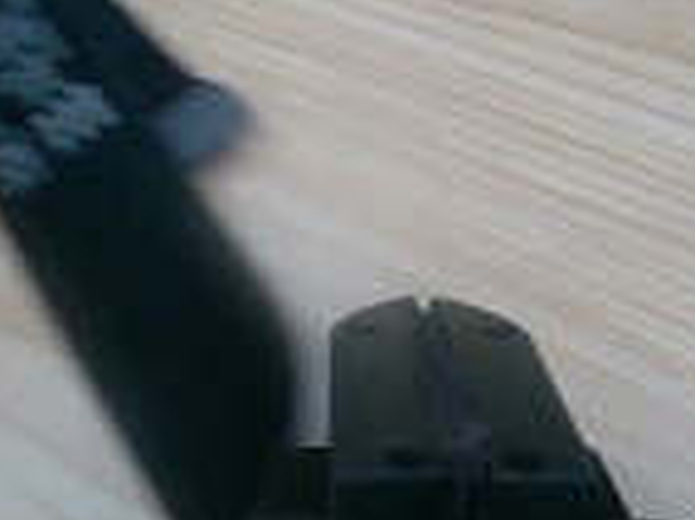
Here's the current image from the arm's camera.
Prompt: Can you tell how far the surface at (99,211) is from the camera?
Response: Somewhere near 6.3 in.

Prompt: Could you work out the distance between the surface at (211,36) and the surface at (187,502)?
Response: approx 3.6 in

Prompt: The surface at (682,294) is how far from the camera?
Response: It's roughly 6.6 in from the lens.

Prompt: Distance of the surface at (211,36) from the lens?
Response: About 7.6 in.

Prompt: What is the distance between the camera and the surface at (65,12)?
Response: About 7.1 in.

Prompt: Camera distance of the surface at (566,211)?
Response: It's roughly 6.9 in from the lens.

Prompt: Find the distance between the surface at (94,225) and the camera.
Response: I'd say 6.3 in.

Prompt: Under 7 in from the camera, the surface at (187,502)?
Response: yes

